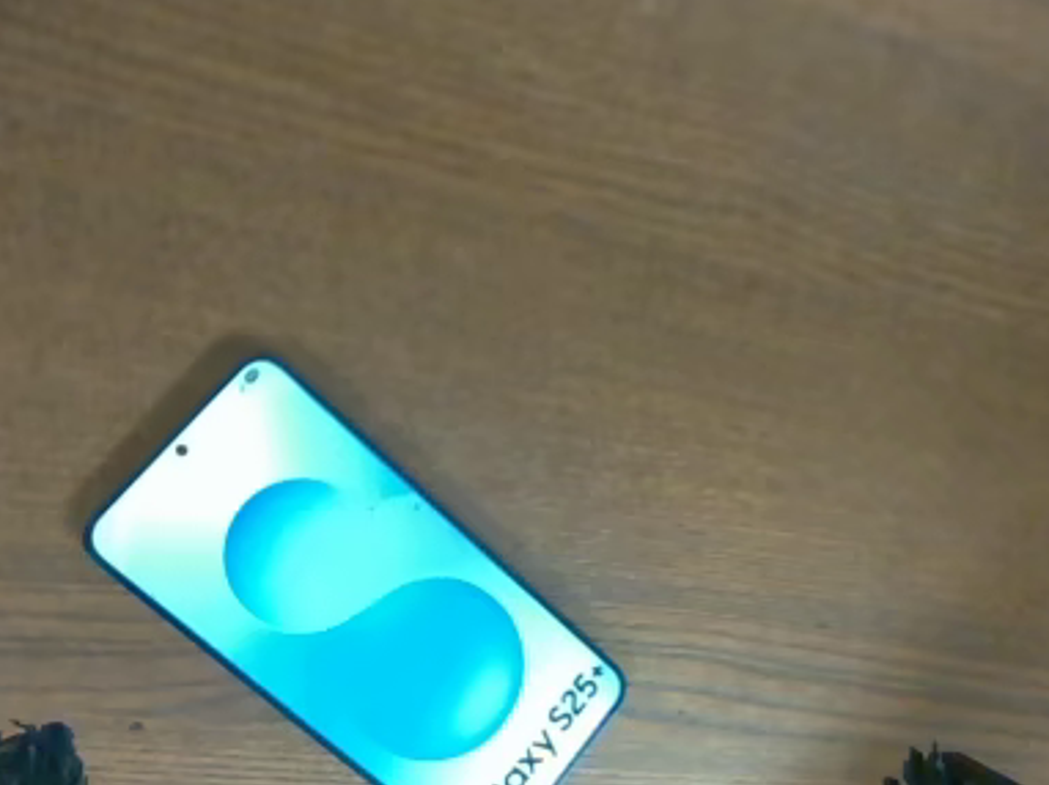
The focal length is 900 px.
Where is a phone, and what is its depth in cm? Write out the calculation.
Position in the image: (273, 536)
Opposite edges: (169, 445), (555, 783)
Apparent span = sqrt((555 - 169)^2 + (783 - 445)^2) = 513 px
Physical span: about 15.5 cm
Depth = focal length * physical span / apparent span = 900 * 15.5 / 513 = 27.2 cm
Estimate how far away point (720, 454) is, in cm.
31.4
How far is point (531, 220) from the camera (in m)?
0.295
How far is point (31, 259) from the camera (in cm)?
24.8
